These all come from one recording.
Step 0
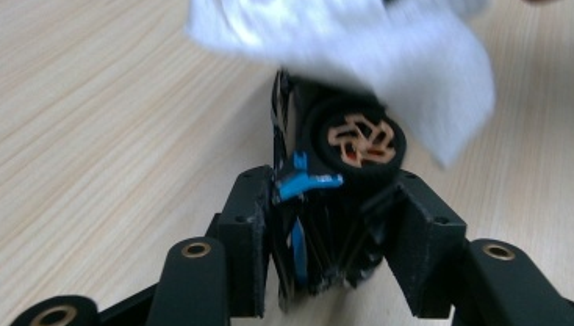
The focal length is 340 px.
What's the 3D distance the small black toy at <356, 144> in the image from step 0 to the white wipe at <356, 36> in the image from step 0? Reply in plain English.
Roughly 1.1 in.
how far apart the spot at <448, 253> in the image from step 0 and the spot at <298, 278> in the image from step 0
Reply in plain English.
1.5 in
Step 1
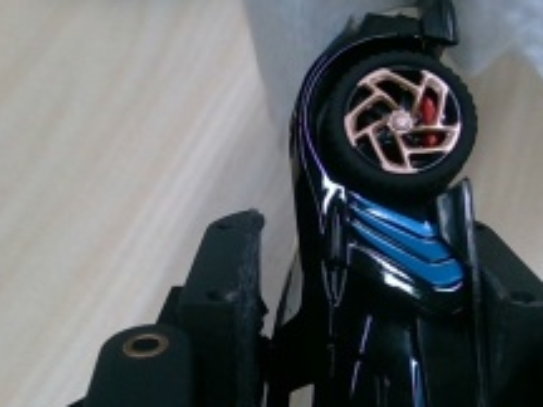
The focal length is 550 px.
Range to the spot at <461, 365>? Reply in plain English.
I'd say 2.9 in.
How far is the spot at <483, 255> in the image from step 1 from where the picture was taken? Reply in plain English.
It's 3.2 in away.
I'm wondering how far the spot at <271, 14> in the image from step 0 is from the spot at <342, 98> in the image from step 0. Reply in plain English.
It's about 1.1 in.
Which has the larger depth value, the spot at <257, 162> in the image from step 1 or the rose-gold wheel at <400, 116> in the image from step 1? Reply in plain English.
It's the spot at <257, 162> in the image from step 1.
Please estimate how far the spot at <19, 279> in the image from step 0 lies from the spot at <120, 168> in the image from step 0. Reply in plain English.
I get 2.3 in.
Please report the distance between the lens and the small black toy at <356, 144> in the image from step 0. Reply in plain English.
Estimated at 3.1 in.
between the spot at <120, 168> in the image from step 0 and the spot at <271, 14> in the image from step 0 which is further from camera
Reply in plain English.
The spot at <120, 168> in the image from step 0 is the farther one.
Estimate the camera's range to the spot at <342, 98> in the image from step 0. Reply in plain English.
3.3 in.
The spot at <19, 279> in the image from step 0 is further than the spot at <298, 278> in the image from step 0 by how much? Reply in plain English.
The spot at <19, 279> in the image from step 0 is farther by 1.8 in.
